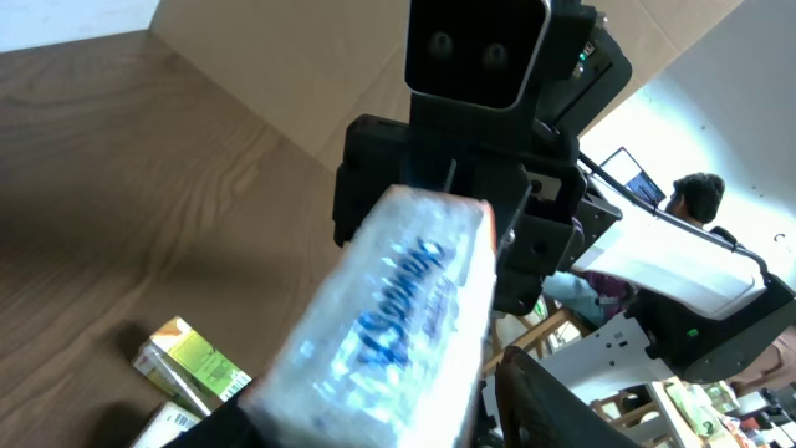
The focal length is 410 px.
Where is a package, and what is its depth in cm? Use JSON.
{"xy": [187, 367], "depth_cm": 39.0}
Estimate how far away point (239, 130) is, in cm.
81.2
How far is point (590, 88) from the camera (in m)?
0.215
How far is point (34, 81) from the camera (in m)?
0.554
